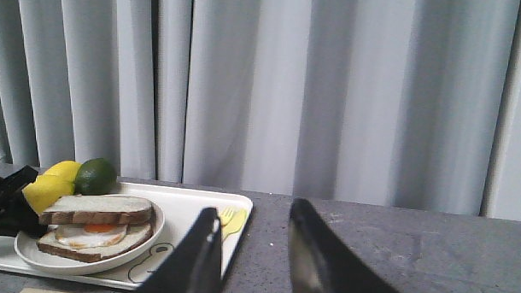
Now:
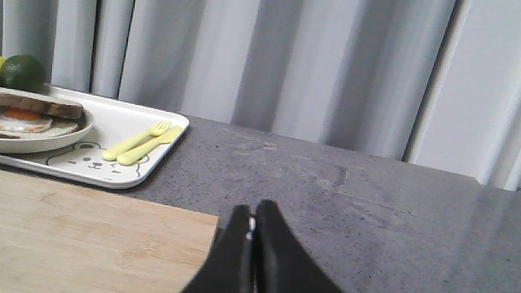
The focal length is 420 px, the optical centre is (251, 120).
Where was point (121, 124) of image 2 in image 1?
[189, 215]
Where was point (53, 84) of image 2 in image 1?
[123, 176]
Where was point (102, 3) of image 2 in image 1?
[159, 98]
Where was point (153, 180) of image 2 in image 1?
[228, 282]
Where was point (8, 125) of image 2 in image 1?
[89, 242]
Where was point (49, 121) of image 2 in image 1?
[124, 228]
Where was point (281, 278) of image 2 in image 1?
on the gripper
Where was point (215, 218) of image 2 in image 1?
out of view
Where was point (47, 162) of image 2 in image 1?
[129, 275]
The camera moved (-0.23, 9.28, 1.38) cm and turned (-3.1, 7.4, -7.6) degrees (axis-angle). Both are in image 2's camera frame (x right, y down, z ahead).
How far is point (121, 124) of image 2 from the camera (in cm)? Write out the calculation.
In image 1: (189, 215)
Lens distortion: small
Corrected for the turn = (189, 215) rotated by (3.1, -7.4, 7.6) degrees = (122, 181)
Shift in y = 181 - 124 = 57 px
Pixels from centre = 181 - 120 = 61 px
Depth = (focal length · move down - pixels from centre · move ahead) / shift = (420 · 9.28 - 61 · 1.38) / 57 = (3897.6 - 84.18) / 57 = 3813.42 / 57 = 66.9 cm
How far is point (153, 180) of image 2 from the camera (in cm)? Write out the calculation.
In image 1: (228, 282)
Lens distortion: small
Corrected for the turn = (228, 282) rotated by (3.1, -7.4, 7.6) degrees = (154, 251)
Shift in y = 251 - 180 = 71 px
Pixels from centre = 251 - 120 = 131 px
Depth = (focal length · move down - pixels from centre · move ahead) / shift = (420 · 9.28 - 131 · 1.38) / 71 = (3897.6 - 180.78) / 71 = 3716.82 / 71 = 52.3 cm
